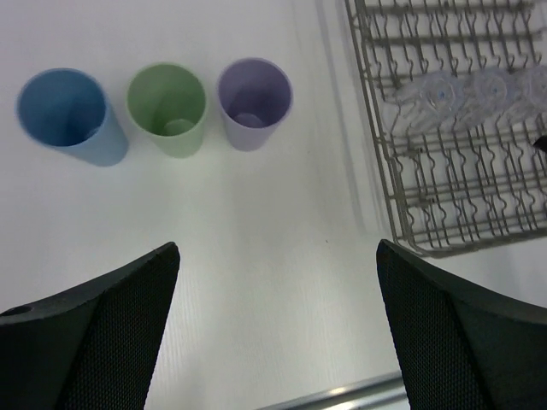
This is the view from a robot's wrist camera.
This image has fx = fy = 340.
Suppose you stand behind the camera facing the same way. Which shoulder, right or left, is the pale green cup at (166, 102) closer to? left
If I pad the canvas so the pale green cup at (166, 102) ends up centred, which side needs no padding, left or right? right
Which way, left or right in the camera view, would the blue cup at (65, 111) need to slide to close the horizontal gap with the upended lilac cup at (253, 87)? right
